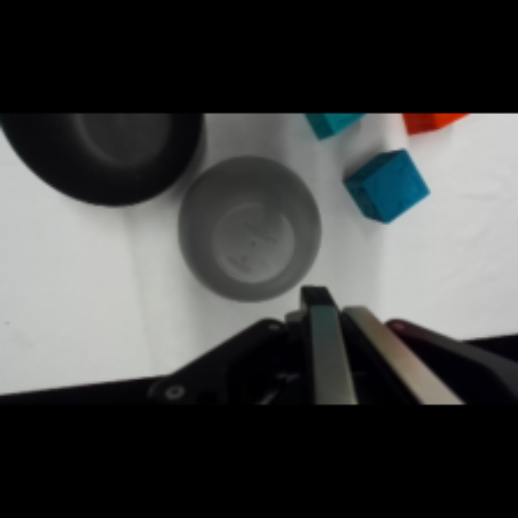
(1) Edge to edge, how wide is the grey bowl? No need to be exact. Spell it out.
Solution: Fifteen centimetres
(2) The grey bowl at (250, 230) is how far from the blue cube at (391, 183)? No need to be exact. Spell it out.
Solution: Sixteen centimetres
